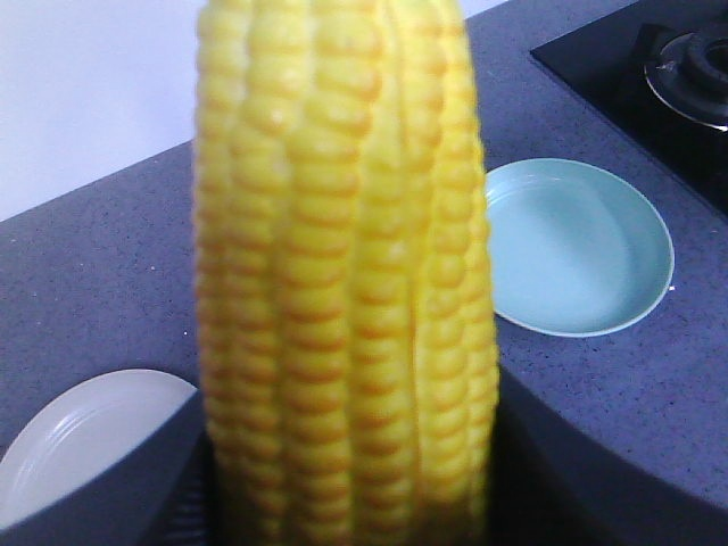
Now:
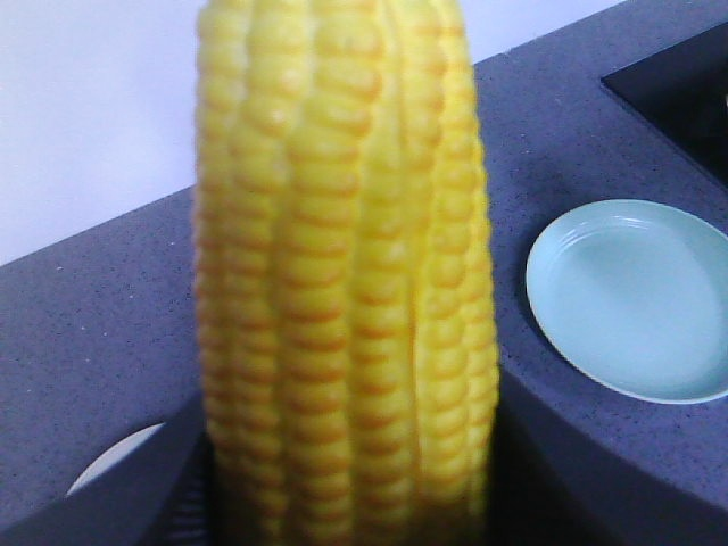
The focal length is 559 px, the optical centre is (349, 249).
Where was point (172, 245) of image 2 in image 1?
[121, 215]
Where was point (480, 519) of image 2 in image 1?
on the gripper
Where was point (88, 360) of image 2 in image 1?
[39, 322]
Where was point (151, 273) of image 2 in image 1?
[101, 242]
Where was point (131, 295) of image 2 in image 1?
[81, 262]
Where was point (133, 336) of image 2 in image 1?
[83, 299]
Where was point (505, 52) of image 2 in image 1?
hidden
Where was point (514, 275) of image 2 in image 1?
hidden
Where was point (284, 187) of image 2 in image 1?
moved
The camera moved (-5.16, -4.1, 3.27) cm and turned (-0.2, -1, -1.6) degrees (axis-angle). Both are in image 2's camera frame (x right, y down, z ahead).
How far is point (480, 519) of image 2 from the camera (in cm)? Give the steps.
Match in image 1: it moves with the camera, so can't triangulate
Depth ≈ 9.2 cm
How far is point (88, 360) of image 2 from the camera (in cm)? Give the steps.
Match in image 1: (39, 322)
Lens distortion: small
Without the rotation = (39, 322) rotated by (0.2, 1, 1.6) degrees = (50, 311)
Shift in y = 311 − 360 = -49 px
Pixels from centre = 311 − 249 = 62 px
Depth = (focal length × move down − pixels from centre × move ahead) ÷ shift = (559 × (-4.1) − 62 × 3.27) ÷ (-49) = (-2291.9 − 202.74) ÷ (-49) = -2494.64 ÷ (-49) = 50.9 cm
